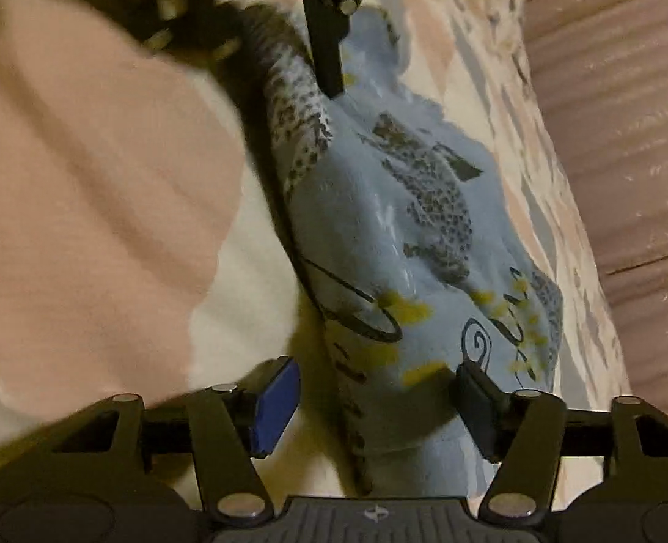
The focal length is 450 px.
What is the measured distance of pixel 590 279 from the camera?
0.988m

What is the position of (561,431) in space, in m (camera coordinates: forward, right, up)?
(0.076, 0.043, -0.031)

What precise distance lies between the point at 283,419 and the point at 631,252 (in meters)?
1.965

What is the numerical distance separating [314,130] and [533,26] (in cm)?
210.3

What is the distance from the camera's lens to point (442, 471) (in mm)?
150

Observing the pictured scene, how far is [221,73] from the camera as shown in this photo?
0.160m

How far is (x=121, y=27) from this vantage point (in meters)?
0.123

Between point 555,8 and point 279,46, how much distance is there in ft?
6.912

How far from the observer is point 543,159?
0.965 meters

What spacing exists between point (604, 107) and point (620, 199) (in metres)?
0.408

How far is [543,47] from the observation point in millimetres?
1715

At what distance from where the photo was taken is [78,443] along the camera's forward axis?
74 millimetres

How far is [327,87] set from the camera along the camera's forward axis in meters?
0.198

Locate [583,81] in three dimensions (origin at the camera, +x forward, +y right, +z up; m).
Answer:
(1.640, 1.070, 0.838)

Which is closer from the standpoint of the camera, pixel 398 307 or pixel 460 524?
pixel 460 524

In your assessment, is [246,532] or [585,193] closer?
[246,532]

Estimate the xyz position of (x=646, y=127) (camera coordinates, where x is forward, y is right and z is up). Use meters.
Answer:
(1.508, 1.300, 0.615)

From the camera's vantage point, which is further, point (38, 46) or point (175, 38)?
point (175, 38)

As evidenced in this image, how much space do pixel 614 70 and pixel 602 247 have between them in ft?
2.595

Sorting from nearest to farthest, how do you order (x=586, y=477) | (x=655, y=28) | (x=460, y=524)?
1. (x=460, y=524)
2. (x=586, y=477)
3. (x=655, y=28)

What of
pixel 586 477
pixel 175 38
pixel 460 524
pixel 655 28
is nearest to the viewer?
pixel 460 524

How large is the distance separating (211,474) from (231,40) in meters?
0.152

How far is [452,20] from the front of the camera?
2.032 ft
